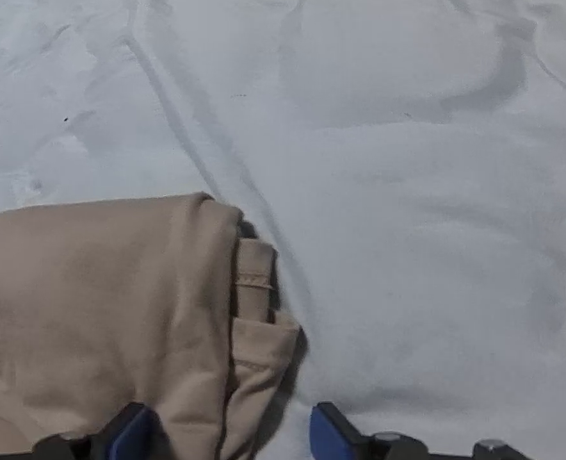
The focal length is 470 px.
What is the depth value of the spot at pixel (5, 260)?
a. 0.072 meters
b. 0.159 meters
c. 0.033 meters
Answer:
b
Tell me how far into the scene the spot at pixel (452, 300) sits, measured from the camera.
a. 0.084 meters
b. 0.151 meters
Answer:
b
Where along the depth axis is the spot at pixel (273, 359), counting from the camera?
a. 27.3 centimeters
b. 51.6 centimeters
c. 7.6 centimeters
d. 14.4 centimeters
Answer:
d
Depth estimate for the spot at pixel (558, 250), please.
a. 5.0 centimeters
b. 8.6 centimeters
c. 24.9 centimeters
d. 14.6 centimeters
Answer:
d
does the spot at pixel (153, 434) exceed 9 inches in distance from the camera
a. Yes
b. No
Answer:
b
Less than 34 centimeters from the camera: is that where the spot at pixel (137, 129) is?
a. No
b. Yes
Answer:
b
